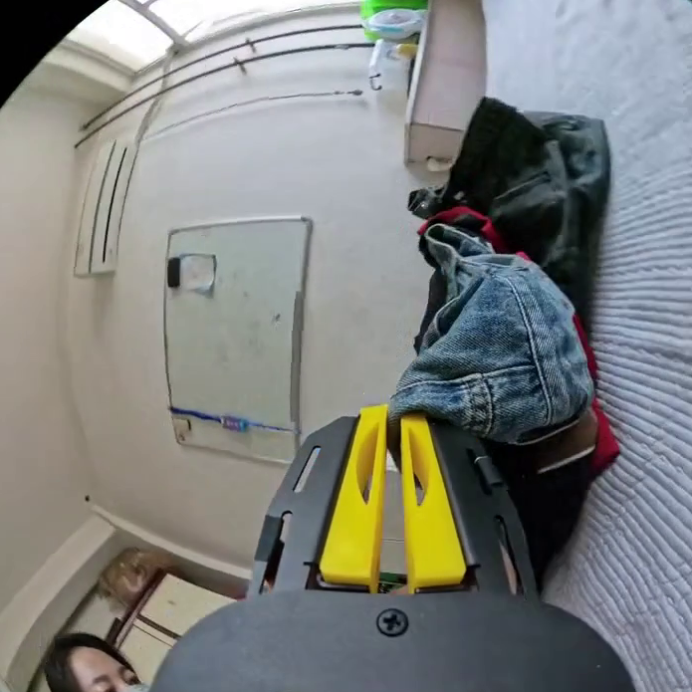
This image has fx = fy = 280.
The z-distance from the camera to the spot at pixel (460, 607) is 3.4 cm.
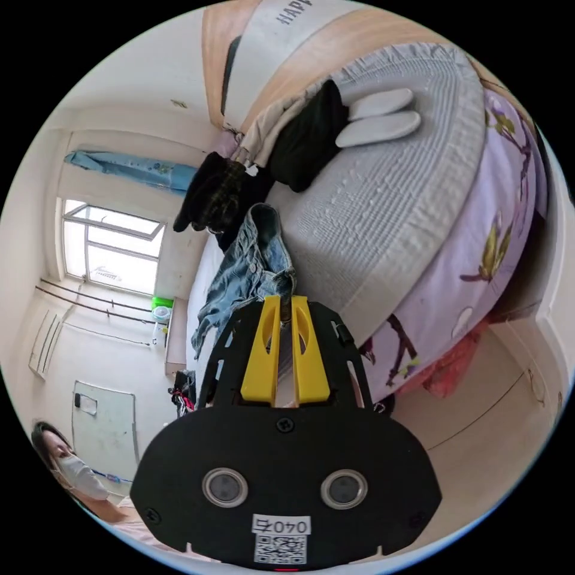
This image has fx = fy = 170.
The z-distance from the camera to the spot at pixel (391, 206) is 15.7 cm.
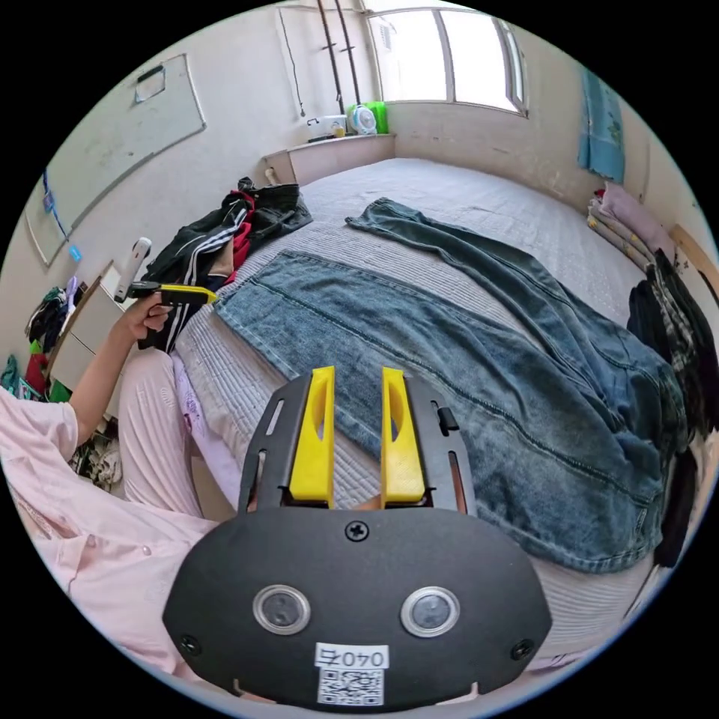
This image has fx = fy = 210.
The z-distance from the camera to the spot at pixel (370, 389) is 28.4 cm.
